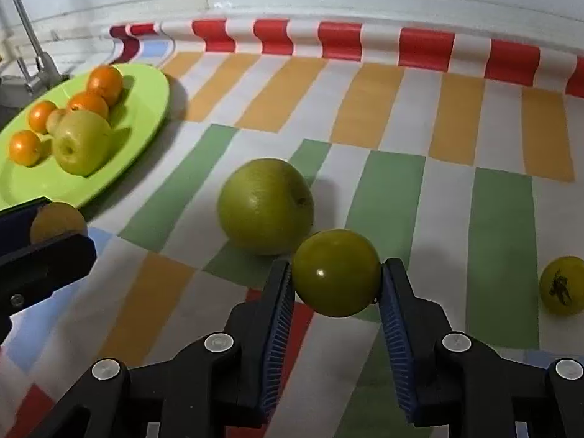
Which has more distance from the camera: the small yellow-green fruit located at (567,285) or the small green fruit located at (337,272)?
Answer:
the small yellow-green fruit
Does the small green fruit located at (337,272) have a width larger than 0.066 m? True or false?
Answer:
false
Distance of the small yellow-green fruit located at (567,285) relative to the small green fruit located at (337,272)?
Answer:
approx. 0.115 m
